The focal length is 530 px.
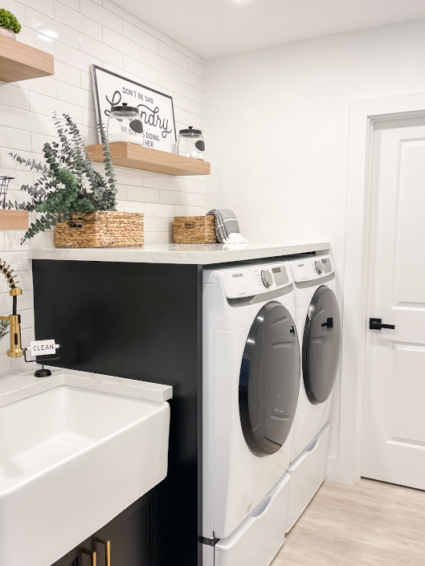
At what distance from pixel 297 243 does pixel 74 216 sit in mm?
1058

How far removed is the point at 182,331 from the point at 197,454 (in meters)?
0.42

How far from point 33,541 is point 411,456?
2.28 metres

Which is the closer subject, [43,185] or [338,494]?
[43,185]

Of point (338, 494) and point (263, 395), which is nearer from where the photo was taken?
point (263, 395)

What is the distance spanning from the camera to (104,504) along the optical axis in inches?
57.3

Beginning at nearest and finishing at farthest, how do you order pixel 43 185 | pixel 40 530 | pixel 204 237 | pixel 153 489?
pixel 40 530
pixel 153 489
pixel 43 185
pixel 204 237

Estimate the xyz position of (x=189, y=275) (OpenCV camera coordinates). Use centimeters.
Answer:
(-7, -2, 171)

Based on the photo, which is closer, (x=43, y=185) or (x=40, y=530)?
(x=40, y=530)

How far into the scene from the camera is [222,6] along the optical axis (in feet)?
8.17

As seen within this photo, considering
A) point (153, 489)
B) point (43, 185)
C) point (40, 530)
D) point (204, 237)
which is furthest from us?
point (204, 237)

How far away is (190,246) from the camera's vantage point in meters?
2.43

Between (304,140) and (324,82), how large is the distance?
0.31 m

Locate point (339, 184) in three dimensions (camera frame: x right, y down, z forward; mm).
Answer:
(678, -527, 2893)

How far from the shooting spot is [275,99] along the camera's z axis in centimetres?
304

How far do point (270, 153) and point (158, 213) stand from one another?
751 millimetres

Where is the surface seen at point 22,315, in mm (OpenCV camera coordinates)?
(-731, 127, 2042)

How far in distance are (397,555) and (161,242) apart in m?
1.86

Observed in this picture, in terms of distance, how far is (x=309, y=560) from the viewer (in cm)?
224

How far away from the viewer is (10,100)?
194 centimetres

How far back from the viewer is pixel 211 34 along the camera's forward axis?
9.25ft

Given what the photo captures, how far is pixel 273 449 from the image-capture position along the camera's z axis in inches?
79.2

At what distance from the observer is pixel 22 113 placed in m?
1.99
